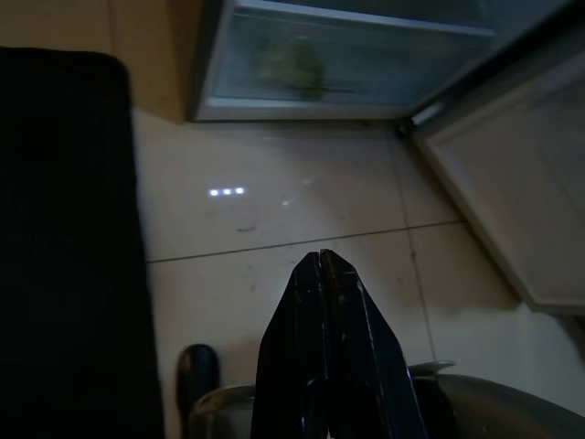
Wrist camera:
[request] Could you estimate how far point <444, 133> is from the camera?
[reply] Roughly 76.4 centimetres from the viewpoint.
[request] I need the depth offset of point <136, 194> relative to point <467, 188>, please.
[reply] Roughly -18.8 centimetres.
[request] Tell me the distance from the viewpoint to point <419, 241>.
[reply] Its depth is about 83.1 centimetres.
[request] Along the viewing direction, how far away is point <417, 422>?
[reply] I'd estimate 6.1 centimetres.
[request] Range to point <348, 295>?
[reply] That's 8.1 centimetres.
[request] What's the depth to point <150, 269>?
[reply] Depth: 60.1 centimetres.
